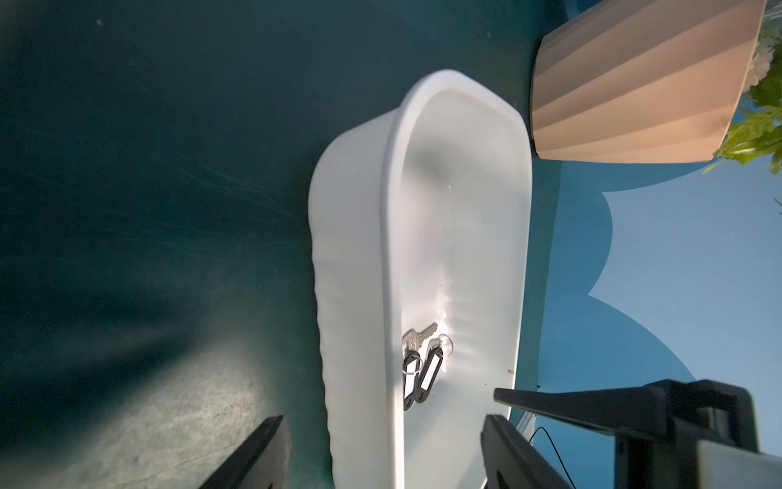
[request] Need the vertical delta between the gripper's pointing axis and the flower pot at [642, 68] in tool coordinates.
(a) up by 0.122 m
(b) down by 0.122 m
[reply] a
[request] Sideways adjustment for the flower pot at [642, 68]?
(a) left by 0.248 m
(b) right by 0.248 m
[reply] b
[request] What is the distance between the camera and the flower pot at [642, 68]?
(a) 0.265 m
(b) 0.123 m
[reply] a
